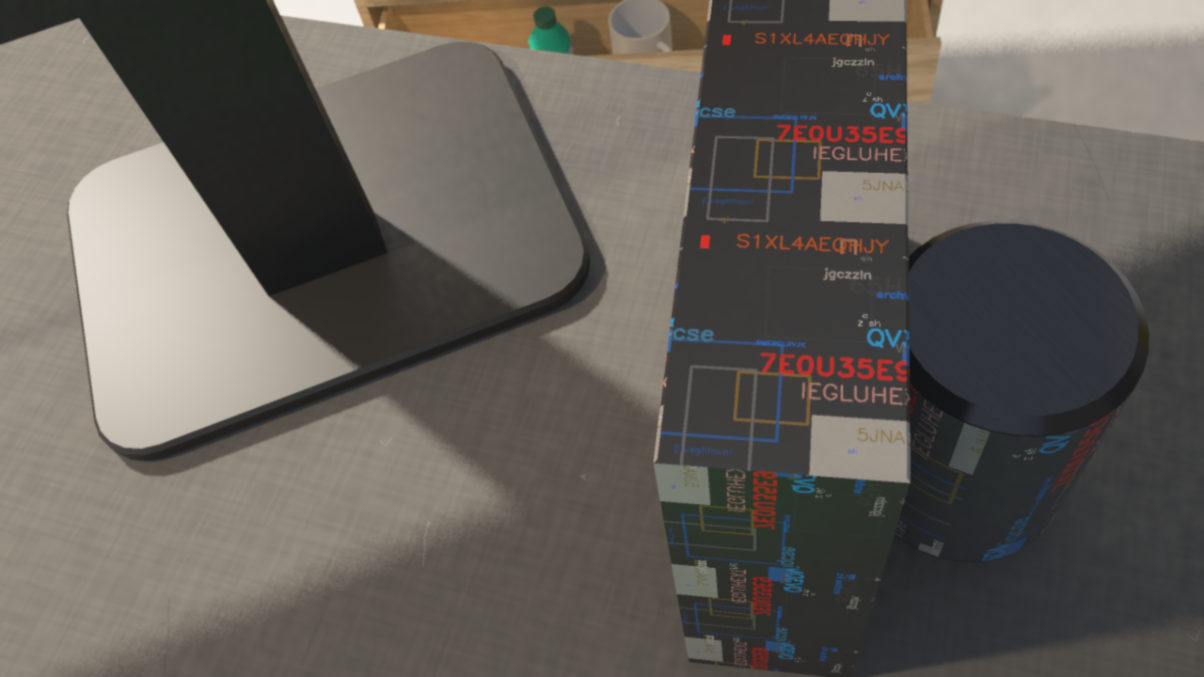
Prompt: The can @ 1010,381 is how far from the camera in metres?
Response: 0.307

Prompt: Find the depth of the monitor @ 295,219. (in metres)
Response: 0.447

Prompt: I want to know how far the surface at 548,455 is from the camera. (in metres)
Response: 0.434

